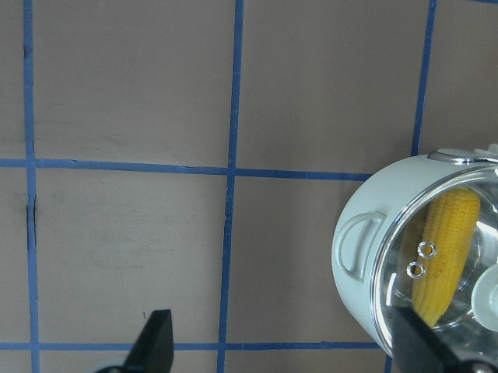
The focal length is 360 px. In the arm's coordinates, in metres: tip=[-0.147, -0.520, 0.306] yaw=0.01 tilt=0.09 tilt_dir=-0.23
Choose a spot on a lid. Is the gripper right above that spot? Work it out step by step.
Lid: at (436, 267)
Going straight down, the gripper lands at: (239, 202)
Offset right in the image ≈ 0.216 m
Offset up in the image ≈ -0.067 m
Image right, in the arm's axes = (cos(yaw), sin(yaw)) = (cos(0.01), sin(0.01)) = (1.000, 0.010)
Image up, in the arm's axes = (-sin(yaw), cos(yaw)) = (-0.010, 1.000)
Move = offset right × image right + offset up × image up = 0.216 × (1.000, 0.010) + (-0.067) × (-0.010, 1.000) = (0.217, -0.065) m
Goal = tip + move = (-0.147, -0.520) + (0.217, -0.065) = (0.070, -0.585) m
Length of the move = √(0.217² + (-0.065)²) = 0.227 m
Lined up (within 0.02 m)? 0.227 ≥ 0.02, so no
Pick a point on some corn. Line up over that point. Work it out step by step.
Corn: at (454, 211)
Going straight down, the gripper lands at: (239, 202)
Offset right in the image ≈ 0.228 m
Offset up in the image ≈ -0.001 m
Image right, in the arm's axes = (cos(yaw), sin(yaw)) = (cos(0.01), sin(0.01)) = (1.000, 0.010)
Image up, in the arm's axes = (-sin(yaw), cos(yaw)) = (-0.010, 1.000)
Move = offset right × image right + offset up × image up = 0.228 × (1.000, 0.010) + (-0.001) × (-0.010, 1.000) = (0.228, 0.001) m
Goal = tip + move = (-0.147, -0.520) + (0.228, 0.001) = (0.081, -0.519) m
Length of the move = √(0.228² + 0.001²) = 0.228 m
Lined up to begin with (within 0.02 m)? 0.228 ≥ 0.02, so no
